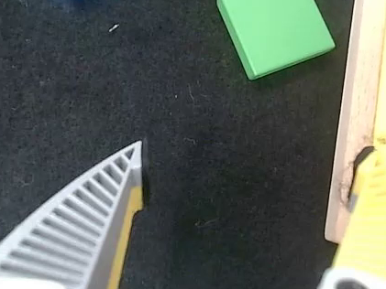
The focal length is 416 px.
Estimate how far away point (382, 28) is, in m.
0.166
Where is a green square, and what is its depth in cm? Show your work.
Location: (275, 22)
Edges: (230, 39), (318, 6)
Size in pixels = √((318 − 230)² + (39 − 6)²) = 94 px
Physical size ≈ 3.6 cm
Distance = focal length × physical size ÷ size in pixels = 416 × 3.6 ÷ 94 = 15.9 cm
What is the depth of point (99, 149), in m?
0.154
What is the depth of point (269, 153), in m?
0.158
